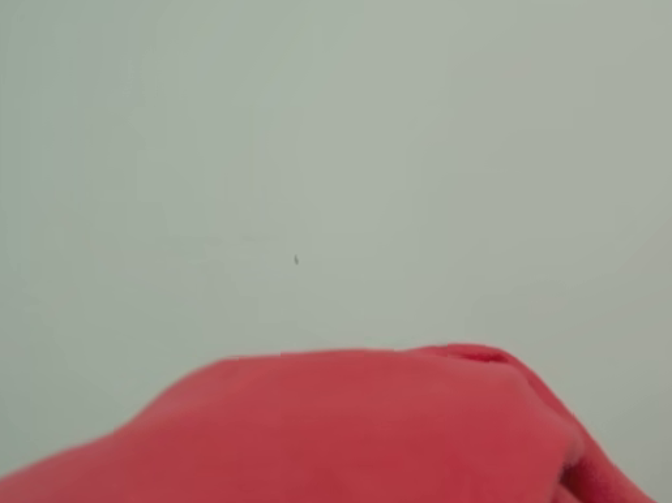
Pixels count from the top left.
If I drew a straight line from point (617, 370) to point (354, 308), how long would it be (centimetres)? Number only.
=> 28.0
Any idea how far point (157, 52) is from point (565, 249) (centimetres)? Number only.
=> 39.4
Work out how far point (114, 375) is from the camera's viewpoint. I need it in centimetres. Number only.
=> 60.1
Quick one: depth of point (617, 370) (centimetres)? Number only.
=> 61.2
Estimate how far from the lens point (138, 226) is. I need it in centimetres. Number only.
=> 58.2
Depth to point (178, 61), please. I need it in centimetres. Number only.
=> 56.1
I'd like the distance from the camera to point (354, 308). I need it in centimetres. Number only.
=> 59.9
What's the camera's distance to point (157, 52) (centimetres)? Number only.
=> 55.9
